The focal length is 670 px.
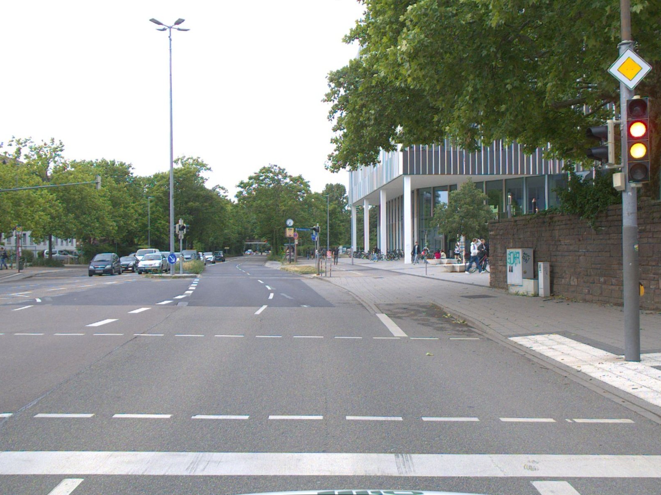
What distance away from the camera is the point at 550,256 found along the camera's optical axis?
19.4m

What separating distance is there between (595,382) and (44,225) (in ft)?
183

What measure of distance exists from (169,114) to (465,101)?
28971 mm

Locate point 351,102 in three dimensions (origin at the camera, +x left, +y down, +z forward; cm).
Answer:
(-57, -377, 1815)

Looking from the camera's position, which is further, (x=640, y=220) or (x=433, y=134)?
(x=433, y=134)

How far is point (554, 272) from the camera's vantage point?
19.2 m

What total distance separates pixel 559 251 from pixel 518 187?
206 feet

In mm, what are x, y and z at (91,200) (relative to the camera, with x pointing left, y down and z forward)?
(24630, -4662, 68973)

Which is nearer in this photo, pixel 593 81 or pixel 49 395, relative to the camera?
pixel 49 395

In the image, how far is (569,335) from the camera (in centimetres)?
1166

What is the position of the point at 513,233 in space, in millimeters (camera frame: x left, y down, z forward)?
(-6062, -446, 22054)

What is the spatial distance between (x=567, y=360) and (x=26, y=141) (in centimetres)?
5700

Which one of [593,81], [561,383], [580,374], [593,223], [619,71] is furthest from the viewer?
[593,223]

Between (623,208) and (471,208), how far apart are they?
103 ft

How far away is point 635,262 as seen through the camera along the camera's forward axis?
598 inches

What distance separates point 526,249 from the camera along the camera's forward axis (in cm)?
2027

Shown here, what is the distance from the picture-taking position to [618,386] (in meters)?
7.57

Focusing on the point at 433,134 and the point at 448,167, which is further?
the point at 448,167

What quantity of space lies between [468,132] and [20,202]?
50.0 m

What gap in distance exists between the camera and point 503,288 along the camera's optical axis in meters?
22.7

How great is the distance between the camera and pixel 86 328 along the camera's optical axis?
42.7 ft

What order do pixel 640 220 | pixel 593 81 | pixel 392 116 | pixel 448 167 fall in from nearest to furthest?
pixel 593 81 < pixel 640 220 < pixel 392 116 < pixel 448 167

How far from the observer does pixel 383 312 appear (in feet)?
56.0
